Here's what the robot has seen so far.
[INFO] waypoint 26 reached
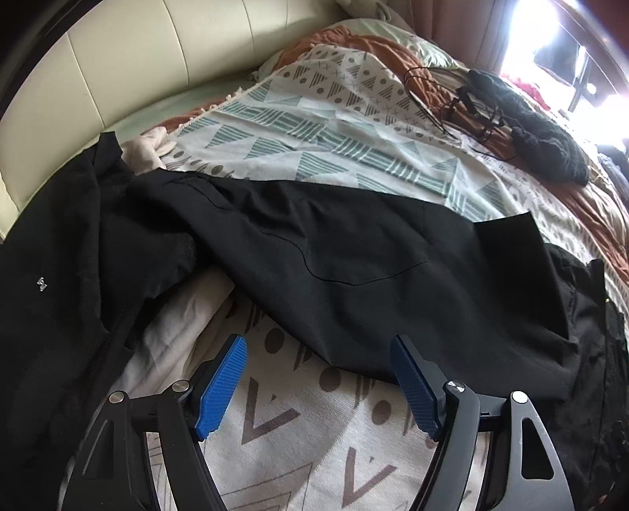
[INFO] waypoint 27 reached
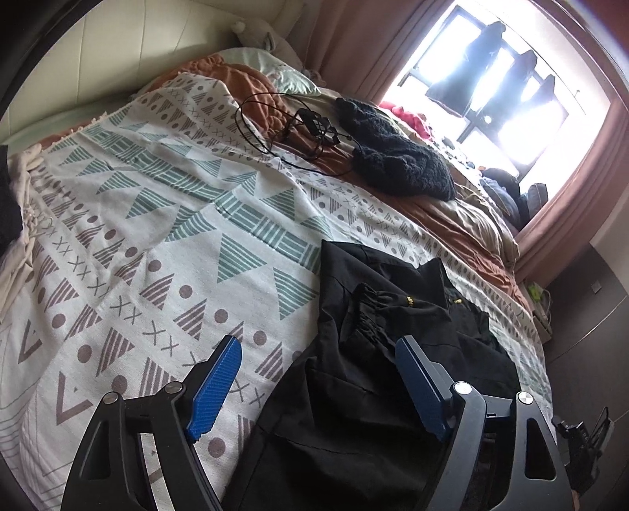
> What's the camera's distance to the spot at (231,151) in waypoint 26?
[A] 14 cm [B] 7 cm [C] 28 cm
C
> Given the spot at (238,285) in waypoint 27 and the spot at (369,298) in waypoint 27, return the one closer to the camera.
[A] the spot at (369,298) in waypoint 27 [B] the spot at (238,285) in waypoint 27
B
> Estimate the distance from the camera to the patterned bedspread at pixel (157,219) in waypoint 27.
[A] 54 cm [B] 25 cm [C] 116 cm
B
